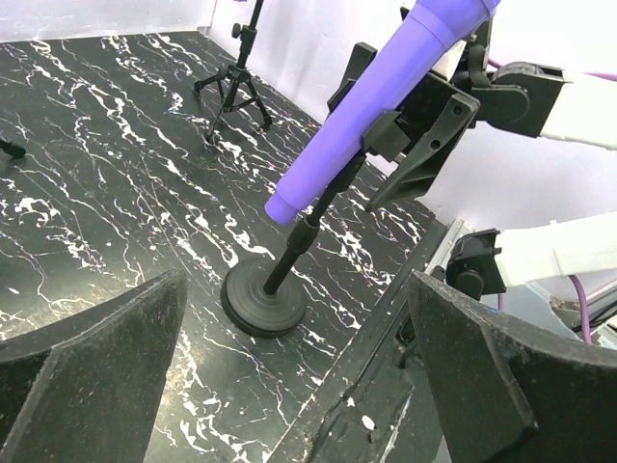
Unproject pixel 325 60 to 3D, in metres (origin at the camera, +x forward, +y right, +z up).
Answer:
(0.788, 0.050, 0.365)

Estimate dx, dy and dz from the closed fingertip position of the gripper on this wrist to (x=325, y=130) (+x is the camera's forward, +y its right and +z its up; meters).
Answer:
(0.127, 0.019, 0.094)

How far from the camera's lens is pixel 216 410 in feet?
1.214

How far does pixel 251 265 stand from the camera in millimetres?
486

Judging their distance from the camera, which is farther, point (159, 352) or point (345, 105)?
point (345, 105)

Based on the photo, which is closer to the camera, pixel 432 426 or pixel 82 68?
pixel 432 426

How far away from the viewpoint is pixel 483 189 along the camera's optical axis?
0.746m

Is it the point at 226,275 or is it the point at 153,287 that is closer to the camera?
the point at 153,287

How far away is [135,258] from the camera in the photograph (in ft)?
1.447

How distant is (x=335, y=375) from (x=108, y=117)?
0.502m

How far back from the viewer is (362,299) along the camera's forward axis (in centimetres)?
54.6

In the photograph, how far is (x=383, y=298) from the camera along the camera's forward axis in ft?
1.860

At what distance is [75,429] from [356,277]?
0.508 metres

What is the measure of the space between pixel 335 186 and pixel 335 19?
0.557 m

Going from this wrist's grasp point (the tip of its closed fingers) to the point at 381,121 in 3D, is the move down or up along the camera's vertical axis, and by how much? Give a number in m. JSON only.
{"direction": "up", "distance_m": 0.097}

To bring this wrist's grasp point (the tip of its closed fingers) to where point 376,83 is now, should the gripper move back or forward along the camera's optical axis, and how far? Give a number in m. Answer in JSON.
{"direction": "forward", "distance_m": 0.105}

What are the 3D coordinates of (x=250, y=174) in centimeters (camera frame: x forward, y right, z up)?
(62.5, -8.5, 10.0)

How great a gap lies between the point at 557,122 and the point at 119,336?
42.0 cm

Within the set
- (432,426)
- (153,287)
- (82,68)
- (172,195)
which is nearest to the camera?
(153,287)

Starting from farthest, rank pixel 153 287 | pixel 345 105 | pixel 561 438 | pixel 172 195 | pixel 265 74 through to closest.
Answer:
1. pixel 265 74
2. pixel 172 195
3. pixel 345 105
4. pixel 153 287
5. pixel 561 438

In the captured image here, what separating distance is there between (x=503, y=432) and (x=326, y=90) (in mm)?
819

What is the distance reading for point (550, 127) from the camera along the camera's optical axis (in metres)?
0.367

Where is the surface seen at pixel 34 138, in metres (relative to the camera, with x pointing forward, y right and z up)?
(0.494, -0.354, 0.127)

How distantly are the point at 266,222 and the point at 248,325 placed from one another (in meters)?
0.182

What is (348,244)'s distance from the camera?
61.1 cm

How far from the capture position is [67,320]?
94 mm

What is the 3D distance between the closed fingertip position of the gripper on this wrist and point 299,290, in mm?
341
